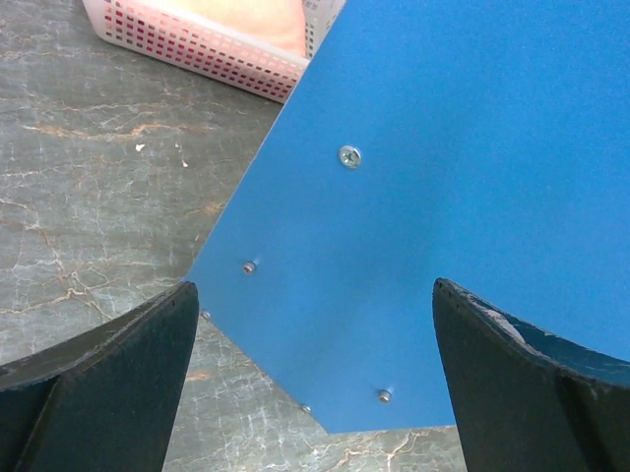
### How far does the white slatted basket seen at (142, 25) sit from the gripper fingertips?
0.412 m.

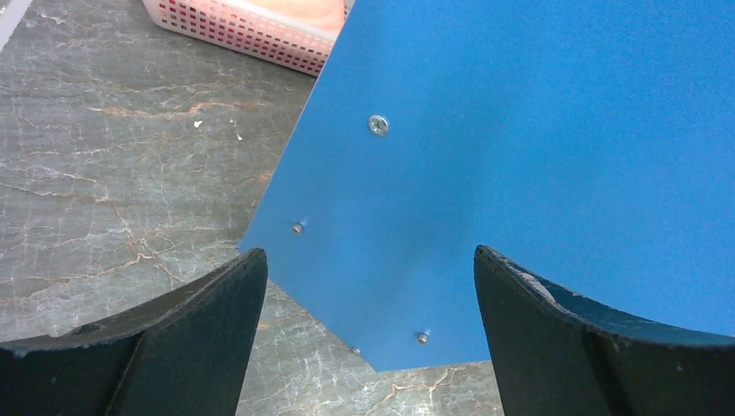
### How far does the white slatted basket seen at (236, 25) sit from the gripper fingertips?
0.404 m.

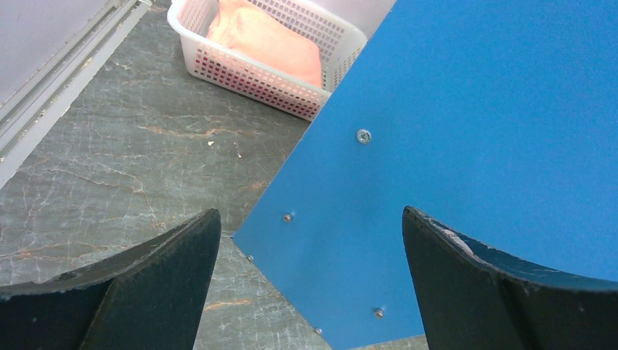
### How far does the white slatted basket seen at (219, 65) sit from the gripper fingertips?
0.426 m.

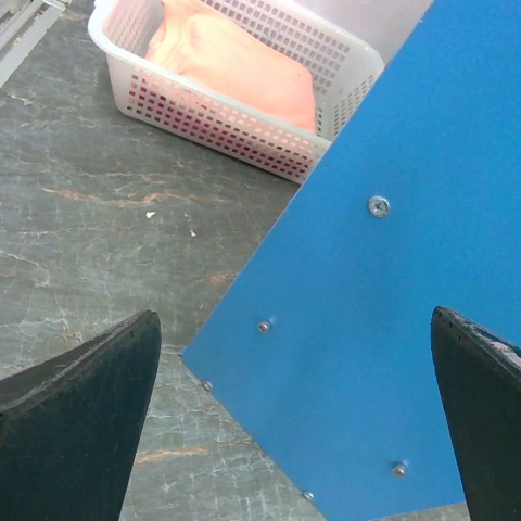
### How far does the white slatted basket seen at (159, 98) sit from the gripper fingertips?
0.427 m.

